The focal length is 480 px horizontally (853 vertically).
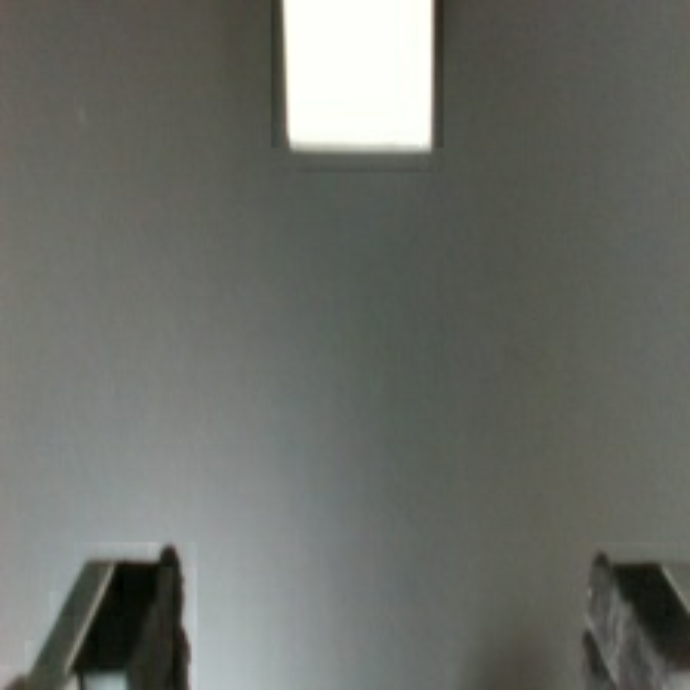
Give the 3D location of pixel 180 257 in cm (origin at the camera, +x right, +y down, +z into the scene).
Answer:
(-5.0, -1.4, 14.4)

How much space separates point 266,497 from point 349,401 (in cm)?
3.2

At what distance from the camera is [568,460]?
0.146 meters

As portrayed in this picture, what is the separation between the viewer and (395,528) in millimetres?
152

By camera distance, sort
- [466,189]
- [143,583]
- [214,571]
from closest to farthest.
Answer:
[143,583] < [466,189] < [214,571]

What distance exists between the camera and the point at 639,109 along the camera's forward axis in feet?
0.430

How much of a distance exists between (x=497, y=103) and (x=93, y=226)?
0.118 meters

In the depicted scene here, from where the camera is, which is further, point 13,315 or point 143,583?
point 13,315

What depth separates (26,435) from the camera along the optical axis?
15.5cm

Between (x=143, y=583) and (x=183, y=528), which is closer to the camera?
(x=143, y=583)

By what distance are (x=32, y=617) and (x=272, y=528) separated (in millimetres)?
85

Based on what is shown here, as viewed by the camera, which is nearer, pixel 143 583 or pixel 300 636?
pixel 143 583

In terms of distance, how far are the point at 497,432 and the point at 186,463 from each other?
0.096m

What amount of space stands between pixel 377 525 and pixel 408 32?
8.5cm

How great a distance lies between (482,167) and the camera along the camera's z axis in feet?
0.444

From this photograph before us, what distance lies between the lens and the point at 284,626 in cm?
15.9

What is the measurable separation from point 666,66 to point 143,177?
145 mm

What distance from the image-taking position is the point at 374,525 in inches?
5.99

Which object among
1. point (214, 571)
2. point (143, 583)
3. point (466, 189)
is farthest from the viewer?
point (214, 571)

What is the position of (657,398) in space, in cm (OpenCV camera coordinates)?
(8.9, 1.0, 14.1)

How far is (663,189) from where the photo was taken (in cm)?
13.4

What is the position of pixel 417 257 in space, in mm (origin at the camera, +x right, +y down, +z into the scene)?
(19, -13, 140)

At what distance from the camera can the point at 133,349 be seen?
0.149 meters
